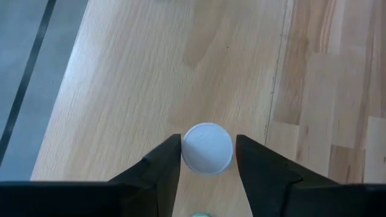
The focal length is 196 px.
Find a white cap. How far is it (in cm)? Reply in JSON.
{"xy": [207, 148], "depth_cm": 9.7}
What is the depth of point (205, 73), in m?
0.169
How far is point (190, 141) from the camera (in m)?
0.098
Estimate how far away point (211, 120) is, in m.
0.161
